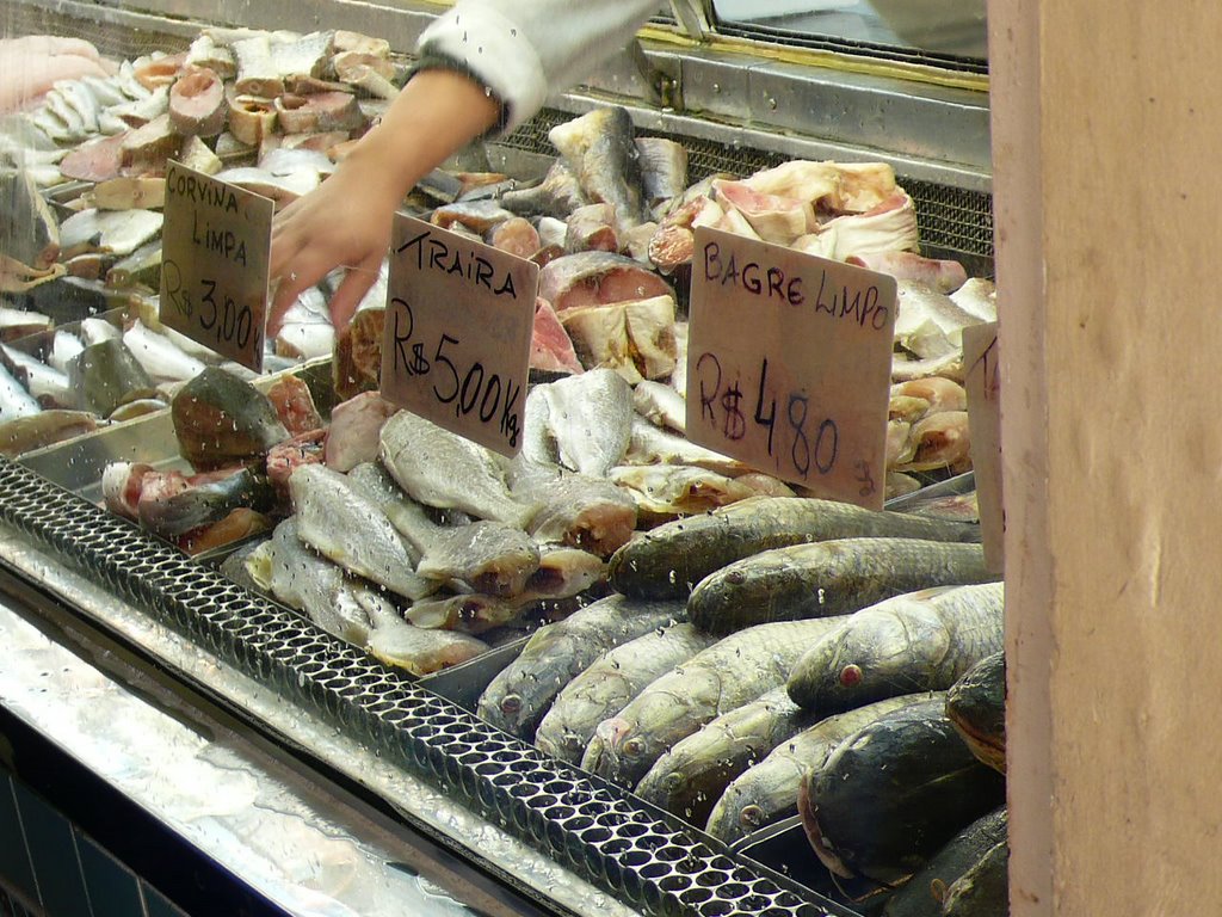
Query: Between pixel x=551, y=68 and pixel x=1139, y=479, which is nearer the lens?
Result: pixel x=1139, y=479
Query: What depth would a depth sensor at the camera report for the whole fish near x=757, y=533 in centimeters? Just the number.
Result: 199
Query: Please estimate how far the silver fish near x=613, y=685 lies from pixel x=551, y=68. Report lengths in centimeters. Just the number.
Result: 62
